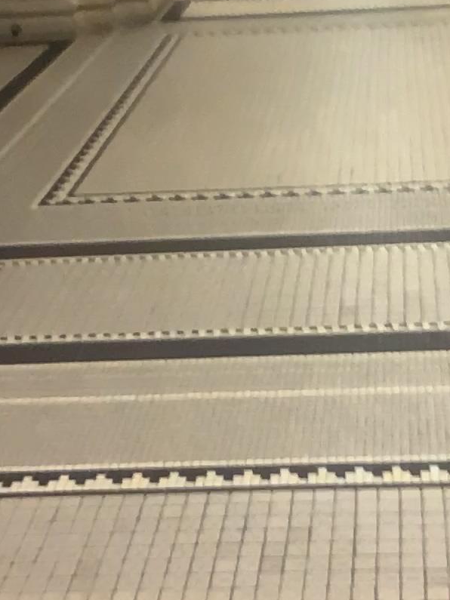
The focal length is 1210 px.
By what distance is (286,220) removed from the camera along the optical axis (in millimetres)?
3770

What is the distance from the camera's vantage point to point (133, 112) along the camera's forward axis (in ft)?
15.9

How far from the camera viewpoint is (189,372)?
2.97 metres

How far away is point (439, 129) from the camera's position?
14.4ft

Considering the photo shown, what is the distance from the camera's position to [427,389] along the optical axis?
2778mm

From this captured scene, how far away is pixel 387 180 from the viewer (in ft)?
13.1

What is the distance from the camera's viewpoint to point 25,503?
100 inches

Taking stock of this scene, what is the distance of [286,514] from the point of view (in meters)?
2.40

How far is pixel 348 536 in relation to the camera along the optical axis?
2.32m

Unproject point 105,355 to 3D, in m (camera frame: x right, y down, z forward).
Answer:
(-0.30, 0.14, 3.10)
